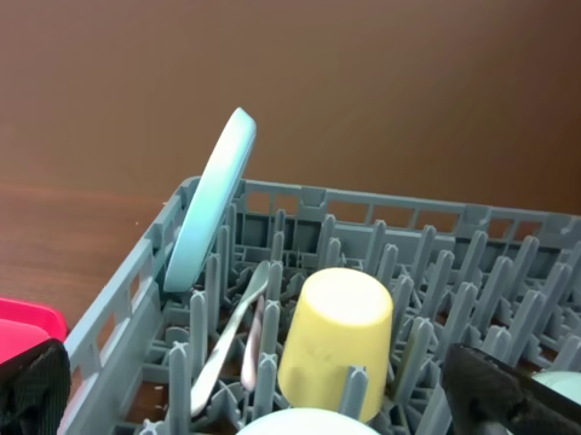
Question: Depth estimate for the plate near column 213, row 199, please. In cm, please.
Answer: about 28.5 cm

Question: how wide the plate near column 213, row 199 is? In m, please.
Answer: about 0.024 m

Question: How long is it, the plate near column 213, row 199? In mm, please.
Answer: about 151 mm

